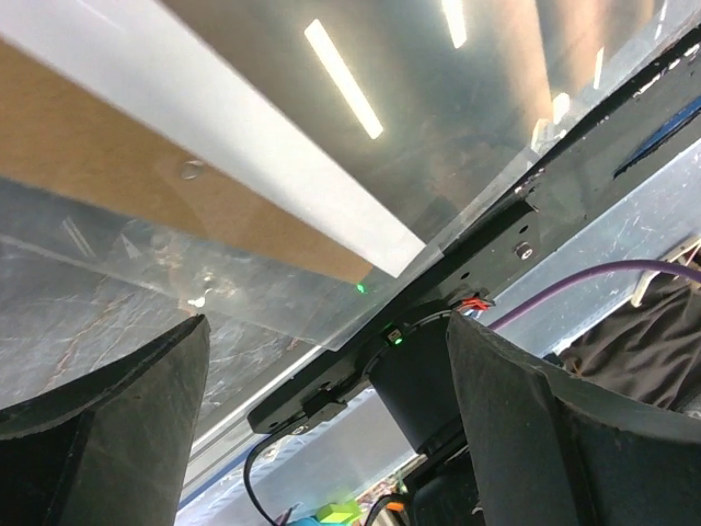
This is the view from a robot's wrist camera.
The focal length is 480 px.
point (427, 494) further than 100 millimetres from cam
(yes/no) yes
Which of point (688, 339) and point (544, 253) is the camera farther from? point (688, 339)
I'd like to know which is nearer the camera: point (440, 326) or point (393, 209). point (393, 209)
In this picture, how far from the camera is point (469, 304)? 301 millimetres
how far is point (181, 130) from point (469, 304) in real life 245 millimetres
